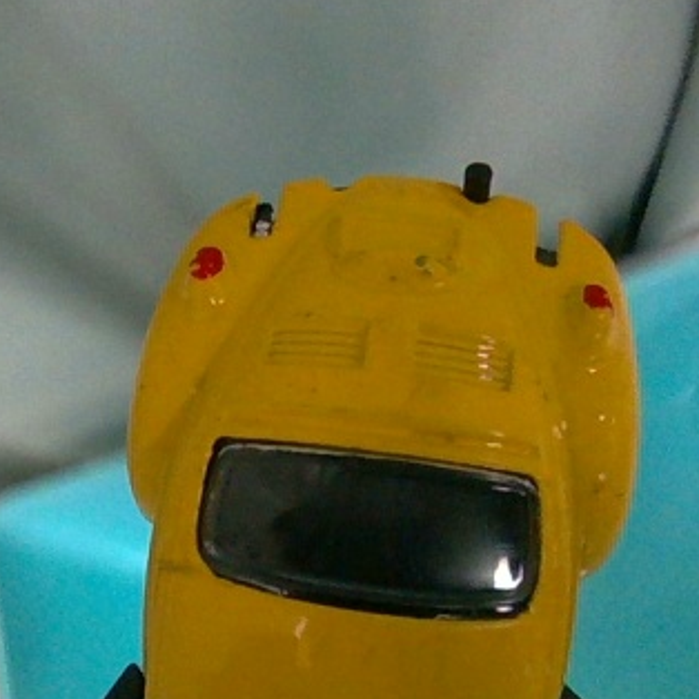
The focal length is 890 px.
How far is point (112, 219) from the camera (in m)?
0.203
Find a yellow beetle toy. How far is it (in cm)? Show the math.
Pixel: (361, 675)
Edges: (148, 586), (579, 586)
Apparent size = 579 - 148 = 431 px
Real size ≈ 3.6 cm
Distance = focal length · real size / apparent size = 890 · 3.6 / 431 = 7.4 cm
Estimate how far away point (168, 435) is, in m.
0.080
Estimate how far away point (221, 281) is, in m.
0.080
